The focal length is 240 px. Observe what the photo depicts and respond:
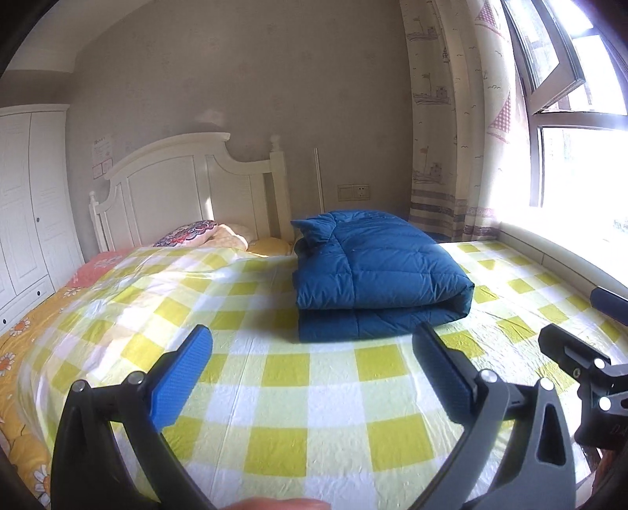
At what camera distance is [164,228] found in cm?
131.2

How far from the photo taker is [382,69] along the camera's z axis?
3.238 feet

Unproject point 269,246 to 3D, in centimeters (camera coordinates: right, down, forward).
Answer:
(-21.3, -5.5, 118.3)

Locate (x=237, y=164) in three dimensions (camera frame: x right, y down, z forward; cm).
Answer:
(-40.4, -50.2, 118.3)

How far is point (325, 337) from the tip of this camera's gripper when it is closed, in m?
0.201

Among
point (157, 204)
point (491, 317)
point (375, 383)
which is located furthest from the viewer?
point (157, 204)

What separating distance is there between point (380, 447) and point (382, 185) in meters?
1.271

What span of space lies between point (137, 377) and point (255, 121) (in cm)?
134.9

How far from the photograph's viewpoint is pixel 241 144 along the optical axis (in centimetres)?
118.1

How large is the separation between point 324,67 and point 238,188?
832 mm

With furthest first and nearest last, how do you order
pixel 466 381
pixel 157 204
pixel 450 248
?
pixel 157 204 > pixel 450 248 > pixel 466 381

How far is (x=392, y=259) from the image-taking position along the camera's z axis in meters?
0.312

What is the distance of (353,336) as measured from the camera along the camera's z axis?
31.2cm

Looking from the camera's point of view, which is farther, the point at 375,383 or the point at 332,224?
the point at 332,224

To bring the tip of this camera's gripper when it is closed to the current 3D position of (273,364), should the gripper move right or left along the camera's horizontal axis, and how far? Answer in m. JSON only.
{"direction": "left", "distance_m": 0.051}

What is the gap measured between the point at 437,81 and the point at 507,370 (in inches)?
44.43

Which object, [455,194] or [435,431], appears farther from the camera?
[455,194]

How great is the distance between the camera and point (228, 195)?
124.7cm

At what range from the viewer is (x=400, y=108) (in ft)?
3.526

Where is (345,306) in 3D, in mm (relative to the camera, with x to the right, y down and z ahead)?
(40, 60, 293)

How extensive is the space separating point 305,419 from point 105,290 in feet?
1.644

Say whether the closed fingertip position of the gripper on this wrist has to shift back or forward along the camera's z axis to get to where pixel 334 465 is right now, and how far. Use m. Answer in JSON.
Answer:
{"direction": "forward", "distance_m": 0.026}

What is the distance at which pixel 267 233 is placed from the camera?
1.320m

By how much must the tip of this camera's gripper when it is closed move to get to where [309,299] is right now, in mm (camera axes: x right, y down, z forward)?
(-4, 15, 158)

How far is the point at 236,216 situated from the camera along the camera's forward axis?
128.8 cm

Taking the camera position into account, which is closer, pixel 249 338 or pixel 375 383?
pixel 375 383

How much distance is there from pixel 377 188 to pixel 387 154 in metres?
0.197
